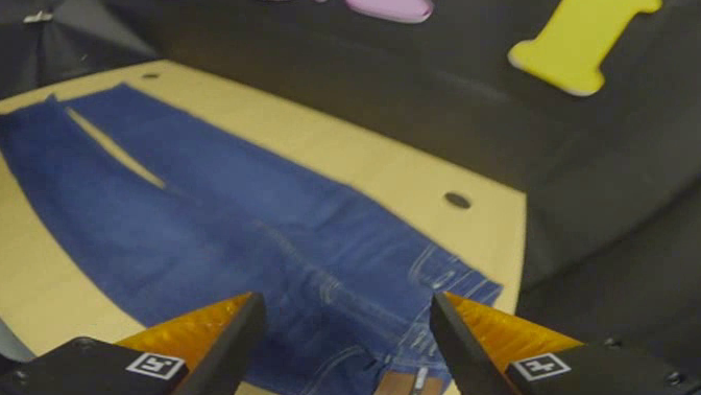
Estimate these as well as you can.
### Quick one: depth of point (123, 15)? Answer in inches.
20.9 inches

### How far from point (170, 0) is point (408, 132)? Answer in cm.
74.7 centimeters

